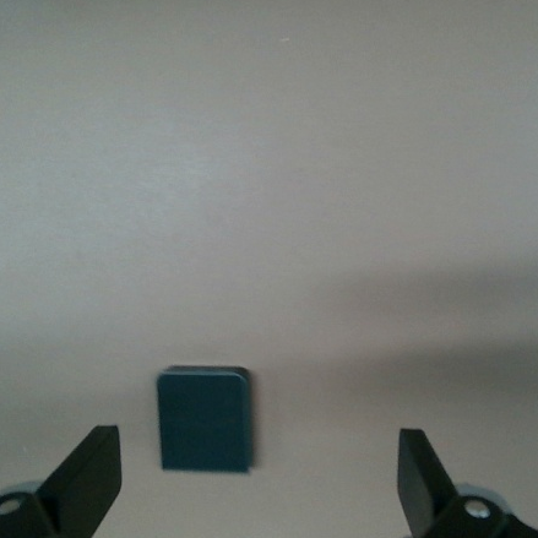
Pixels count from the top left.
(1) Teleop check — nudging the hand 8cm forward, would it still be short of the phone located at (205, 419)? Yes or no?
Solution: Yes.
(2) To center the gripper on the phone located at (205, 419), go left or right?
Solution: Left.
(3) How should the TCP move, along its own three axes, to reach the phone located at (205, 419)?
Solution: Left by 5.7cm, then down by 8.2cm, then forward by 19.7cm.
